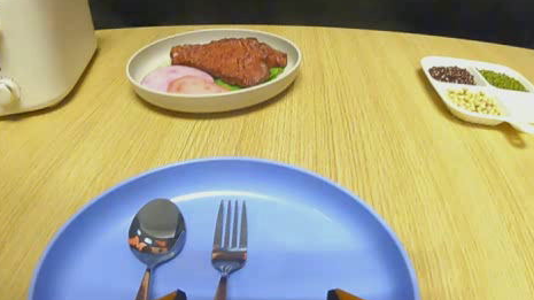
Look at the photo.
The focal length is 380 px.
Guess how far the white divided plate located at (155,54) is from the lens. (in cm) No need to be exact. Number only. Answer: 48
